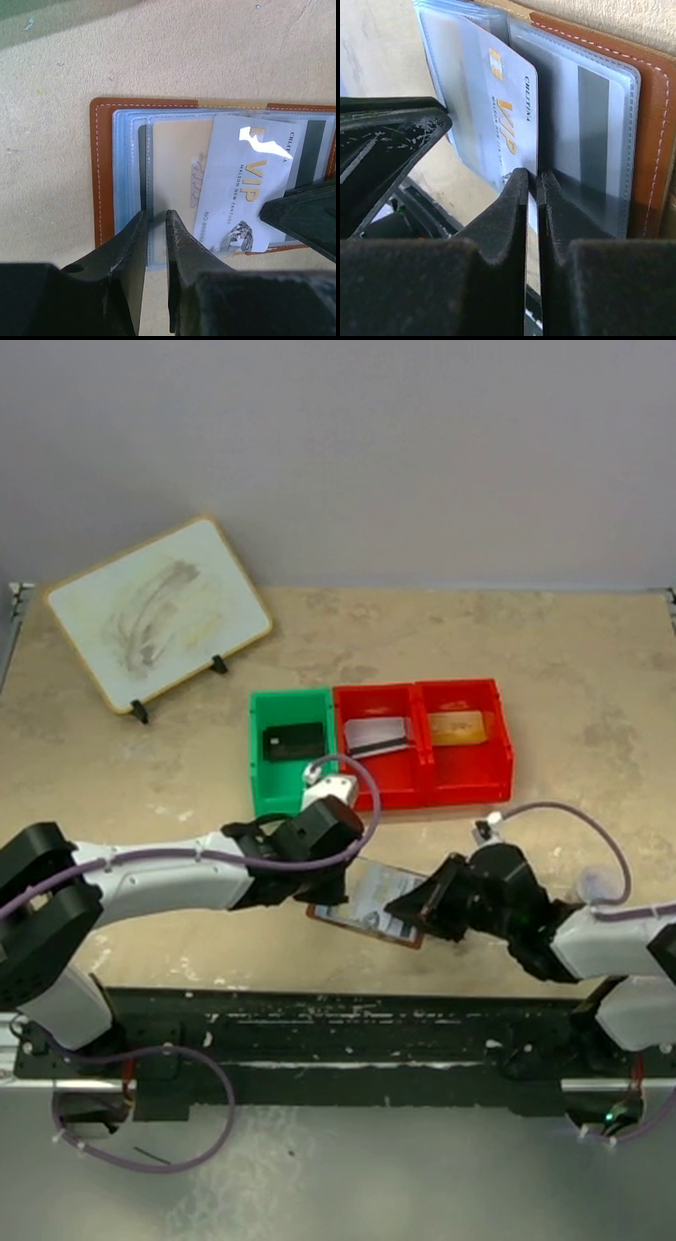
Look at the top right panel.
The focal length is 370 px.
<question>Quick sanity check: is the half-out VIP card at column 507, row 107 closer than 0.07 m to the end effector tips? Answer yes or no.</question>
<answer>yes</answer>
